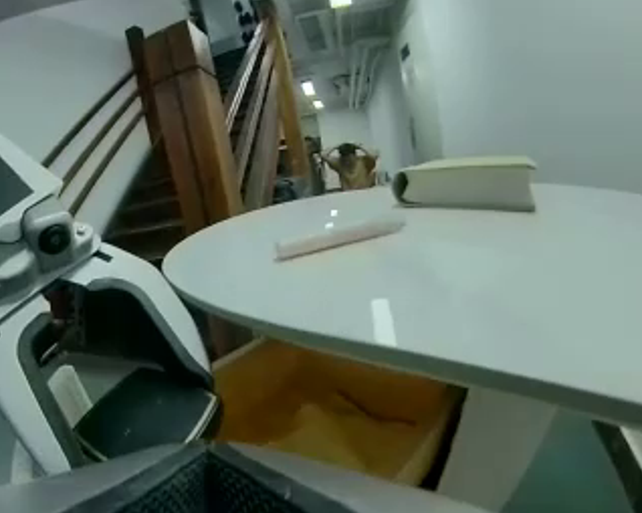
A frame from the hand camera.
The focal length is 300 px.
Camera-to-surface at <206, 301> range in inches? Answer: It's about 7.1 inches away.
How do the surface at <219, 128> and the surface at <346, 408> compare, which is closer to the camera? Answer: The closer one is the surface at <346, 408>.
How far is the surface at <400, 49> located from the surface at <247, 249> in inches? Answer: Roughly 157.7 inches in a straight line.
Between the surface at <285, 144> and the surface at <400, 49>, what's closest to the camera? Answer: That's the surface at <285, 144>.
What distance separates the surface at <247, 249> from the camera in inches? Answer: Somewhere near 11.5 inches.
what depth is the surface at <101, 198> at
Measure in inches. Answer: Roughly 78.3 inches.
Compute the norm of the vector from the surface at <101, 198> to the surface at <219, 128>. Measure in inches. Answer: The distance is about 71.1 inches.
